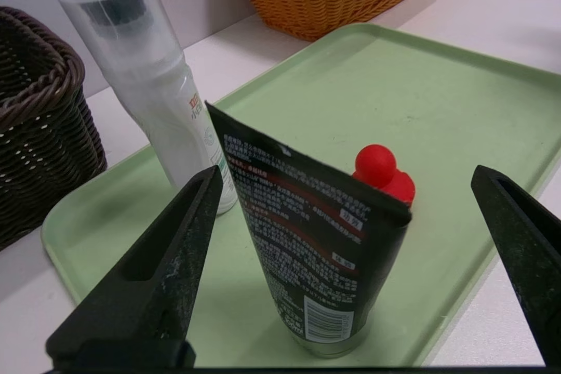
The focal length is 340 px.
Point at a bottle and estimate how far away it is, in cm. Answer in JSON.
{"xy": [124, 29], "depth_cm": 14.5}
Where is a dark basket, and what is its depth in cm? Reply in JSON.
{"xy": [46, 155], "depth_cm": 22.3}
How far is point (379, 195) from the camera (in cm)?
8.3
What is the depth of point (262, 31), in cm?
44.5
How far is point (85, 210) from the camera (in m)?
0.259
